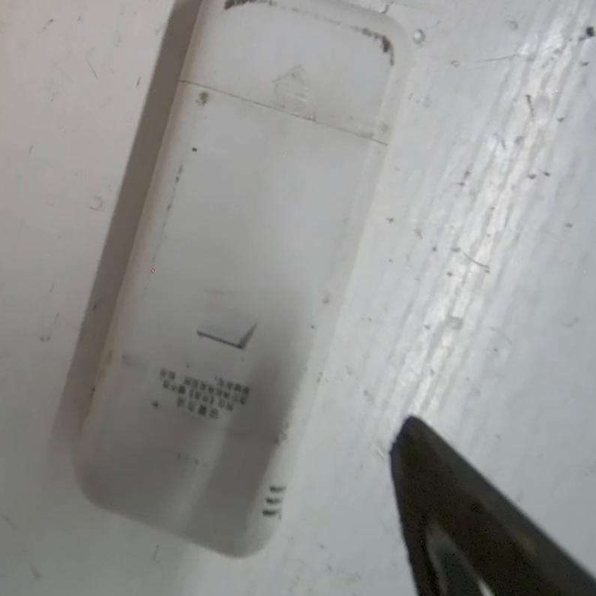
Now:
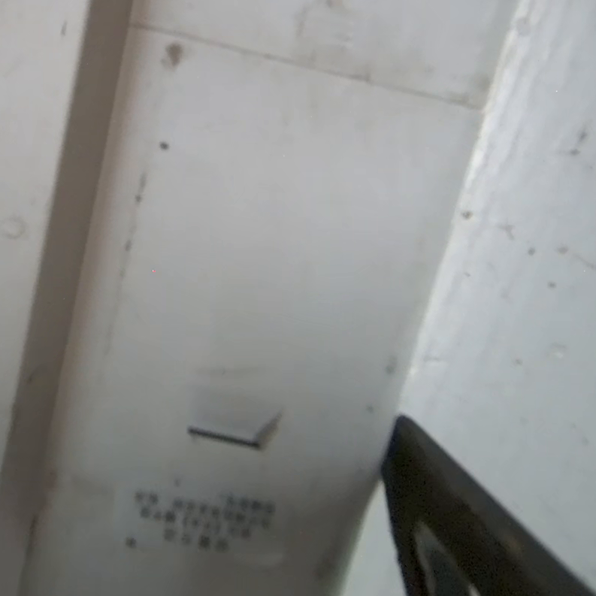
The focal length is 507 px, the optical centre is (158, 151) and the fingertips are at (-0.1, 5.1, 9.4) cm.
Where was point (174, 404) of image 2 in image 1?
[190, 311]
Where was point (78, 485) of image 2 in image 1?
[125, 361]
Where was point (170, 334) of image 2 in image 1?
[190, 266]
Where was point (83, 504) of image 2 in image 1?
[127, 374]
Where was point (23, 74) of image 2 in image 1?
[111, 106]
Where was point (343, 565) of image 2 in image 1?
[292, 436]
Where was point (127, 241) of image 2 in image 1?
[168, 204]
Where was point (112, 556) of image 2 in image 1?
[142, 412]
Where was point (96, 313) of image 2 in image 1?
[146, 248]
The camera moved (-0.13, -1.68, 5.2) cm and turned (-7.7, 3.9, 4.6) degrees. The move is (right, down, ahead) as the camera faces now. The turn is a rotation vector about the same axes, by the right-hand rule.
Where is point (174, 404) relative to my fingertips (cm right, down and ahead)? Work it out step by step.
Match in image 1: (190, 311)
Lens distortion: small
With the camera's turn undone = (190, 311) rotated by (7.7, -3.9, -4.6) degrees = (165, 237)
Parallax in y = 237 - 404 = -167 px
Pixels from centre = 237 - 151 = 86 px
Depth = (focal length · move down - pixels from centre · move ahead) / parallax = (507 · (-1.68) - 86 · 5.2) / (-167) = (-851.76 - 447.2) / (-167) = -1298.96 / (-167) = 7.8 cm
Right of the camera ≈ 0.2 cm
Down from the camera ≈ 3.6 cm
From the fingertips = (right, down, depth) - fingertips = (0.2, 3.6, 7.8) - (-0.1, 5.1, 9.4) = (0.3, -1.5, -1.6) cm
Between the fingers? no
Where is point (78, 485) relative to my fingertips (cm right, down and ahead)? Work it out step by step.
Match in image 1: (125, 361)
Lens distortion: small
With the camera's turn undone = (125, 361) rotated by (7.7, -3.9, -4.6) degrees = (106, 289)
Parallax in y = 289 - 485 = -196 px
Pixels from centre = 289 - 151 = 138 px
Depth = (focal length · move down - pixels from centre · move ahead) / parallax = (507 · (-1.68) - 138 · 5.2) / (-196) = (-851.76 - 717.6) / (-196) = -1569.36 / (-196) = 8.0 cm
Right of the camera ≈ -1.3 cm
Down from the camera ≈ 5.0 cm
From the fingertips = (right, down, depth) - fingertips = (-1.3, 5.0, 8.0) - (-0.1, 5.1, 9.4) = (-1.2, -0.1, -1.4) cm
Between the fingers? yes
